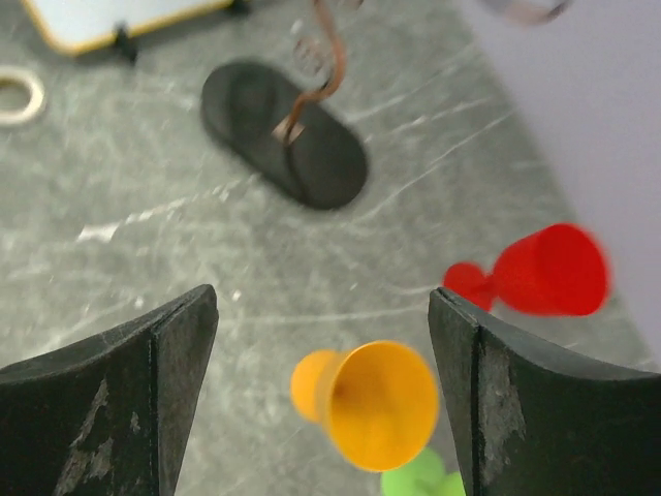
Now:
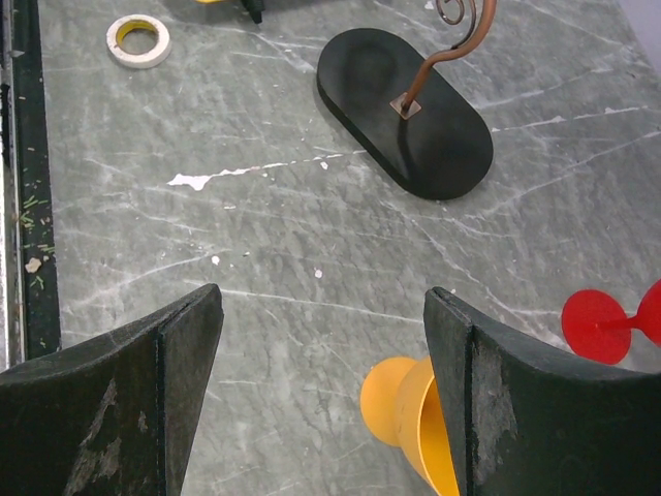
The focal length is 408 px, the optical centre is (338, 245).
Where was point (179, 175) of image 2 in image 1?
[85, 228]
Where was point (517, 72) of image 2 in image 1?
[382, 81]
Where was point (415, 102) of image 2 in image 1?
[296, 126]
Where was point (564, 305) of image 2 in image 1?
[442, 279]
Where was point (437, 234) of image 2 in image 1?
[333, 239]
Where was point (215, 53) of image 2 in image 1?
[95, 99]
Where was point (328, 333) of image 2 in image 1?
[254, 344]
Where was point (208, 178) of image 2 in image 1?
[115, 226]
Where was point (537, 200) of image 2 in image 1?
[412, 194]
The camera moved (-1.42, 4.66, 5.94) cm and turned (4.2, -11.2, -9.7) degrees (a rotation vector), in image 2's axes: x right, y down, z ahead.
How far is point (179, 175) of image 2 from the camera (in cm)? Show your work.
In image 1: (85, 228)
Lens distortion: small
Corrected for the turn = (85, 228) rotated by (-4.2, 11.2, 9.7) degrees = (188, 226)
Disparity in y = 226 - 175 = 51 px
Pixels from centre = 226 - 245 = -19 px
Depth = (focal length * move down - pixels from centre * move ahead) / disparity = (408 * 4.66 - (-19) * 5.94) / 51 = (1901.28 - (-112.86)) / 51 = 2014.14 / 51 = 39.5 cm
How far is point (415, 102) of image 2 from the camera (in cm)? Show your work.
In image 1: (296, 126)
Lens distortion: small
Corrected for the turn = (296, 126) rotated by (-4.2, 11.2, 9.7) degrees = (394, 159)
Disparity in y = 159 - 102 = 57 px
Pixels from centre = 159 - 245 = -86 px
Depth = (focal length * move down - pixels from centre * move ahead) / disparity = (408 * 4.66 - (-86) * 5.94) / 57 = (1901.28 - (-510.84)) / 57 = 2412.12 / 57 = 42.3 cm
